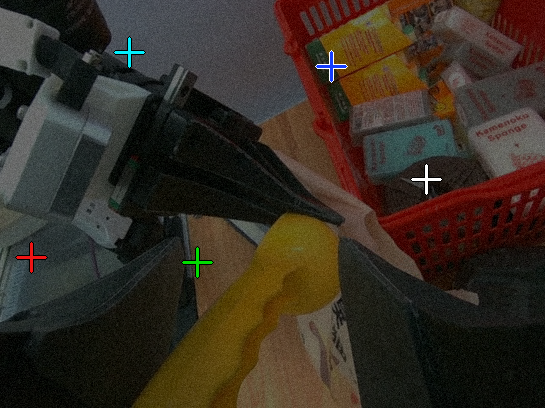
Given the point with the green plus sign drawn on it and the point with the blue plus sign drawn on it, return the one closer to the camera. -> Should be the point with the blue plus sign drawn on it.
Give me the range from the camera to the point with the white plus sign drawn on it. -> Estimated at 43.6 cm.
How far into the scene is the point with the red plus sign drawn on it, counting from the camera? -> Roughly 88.5 cm.
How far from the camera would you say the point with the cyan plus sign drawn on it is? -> Estimated at 68.0 cm.
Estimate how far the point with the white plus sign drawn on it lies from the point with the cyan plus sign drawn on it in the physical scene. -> Estimated: 57.6 cm.
